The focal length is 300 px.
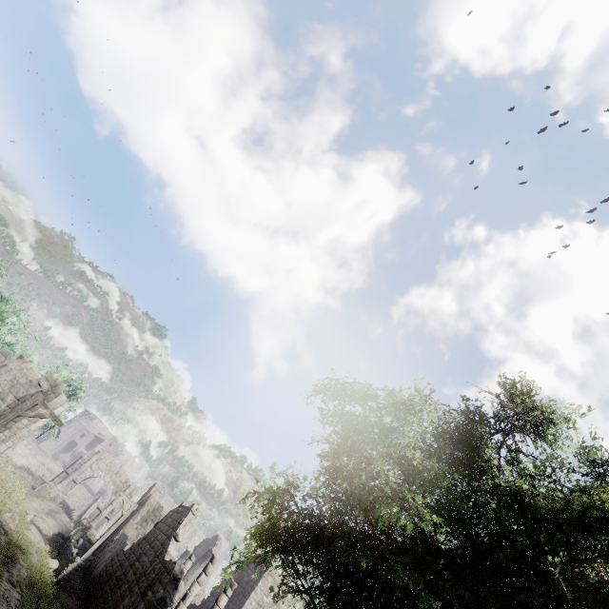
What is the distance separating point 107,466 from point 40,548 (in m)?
21.2

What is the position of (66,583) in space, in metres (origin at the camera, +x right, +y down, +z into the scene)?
(-13.50, 15.82, 17.25)

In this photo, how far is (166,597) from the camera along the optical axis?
1334 cm

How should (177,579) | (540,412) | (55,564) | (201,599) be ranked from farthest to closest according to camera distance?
(201,599) > (55,564) > (177,579) > (540,412)

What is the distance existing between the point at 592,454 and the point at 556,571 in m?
2.62

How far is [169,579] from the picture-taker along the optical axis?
13.9 metres

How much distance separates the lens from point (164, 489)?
104 feet

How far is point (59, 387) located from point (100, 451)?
23.0 metres

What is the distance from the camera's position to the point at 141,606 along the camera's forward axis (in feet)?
44.8

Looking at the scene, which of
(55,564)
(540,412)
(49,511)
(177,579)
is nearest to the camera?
(540,412)

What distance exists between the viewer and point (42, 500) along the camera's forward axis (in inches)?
1087

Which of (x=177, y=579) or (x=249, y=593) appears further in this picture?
(x=249, y=593)

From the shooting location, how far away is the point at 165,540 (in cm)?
1784

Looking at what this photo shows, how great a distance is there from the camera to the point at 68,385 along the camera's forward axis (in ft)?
107

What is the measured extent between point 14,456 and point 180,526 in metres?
40.5

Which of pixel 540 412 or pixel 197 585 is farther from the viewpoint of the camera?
pixel 197 585

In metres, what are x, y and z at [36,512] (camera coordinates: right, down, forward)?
(-20.70, 16.07, 23.53)

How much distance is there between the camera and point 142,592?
14.6m

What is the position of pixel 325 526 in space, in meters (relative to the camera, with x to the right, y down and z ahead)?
(0.46, 4.74, 6.49)

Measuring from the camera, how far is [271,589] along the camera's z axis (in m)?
6.43

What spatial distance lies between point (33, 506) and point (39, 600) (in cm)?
1426

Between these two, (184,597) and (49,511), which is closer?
(184,597)

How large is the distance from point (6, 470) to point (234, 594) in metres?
21.6
